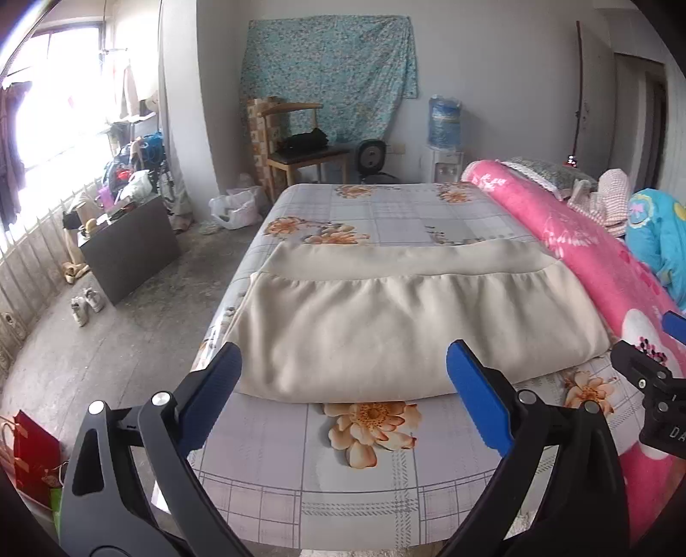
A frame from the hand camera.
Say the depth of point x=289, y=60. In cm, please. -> roughly 147.7 centimeters
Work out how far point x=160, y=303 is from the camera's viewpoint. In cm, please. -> roughly 104.3 centimeters
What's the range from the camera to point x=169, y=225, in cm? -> roughly 122.2 centimeters
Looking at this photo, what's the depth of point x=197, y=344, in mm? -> roughly 869 millimeters
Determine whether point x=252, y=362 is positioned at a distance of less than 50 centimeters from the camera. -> yes
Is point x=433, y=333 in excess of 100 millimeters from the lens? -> yes
